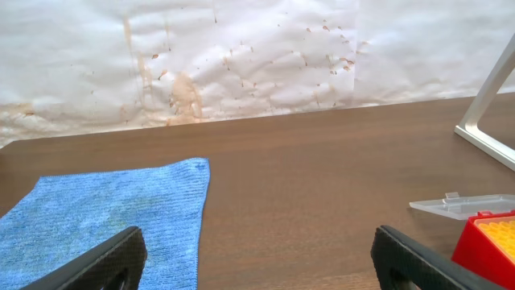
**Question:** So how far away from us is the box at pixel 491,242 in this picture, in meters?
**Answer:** 0.218

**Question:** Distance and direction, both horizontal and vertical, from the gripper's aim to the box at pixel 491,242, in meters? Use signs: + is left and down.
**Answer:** (-0.195, 0.096)

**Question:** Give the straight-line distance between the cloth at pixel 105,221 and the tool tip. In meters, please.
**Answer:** 0.336

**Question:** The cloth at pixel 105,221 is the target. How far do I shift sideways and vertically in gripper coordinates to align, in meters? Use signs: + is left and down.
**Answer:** (0.214, 0.179)

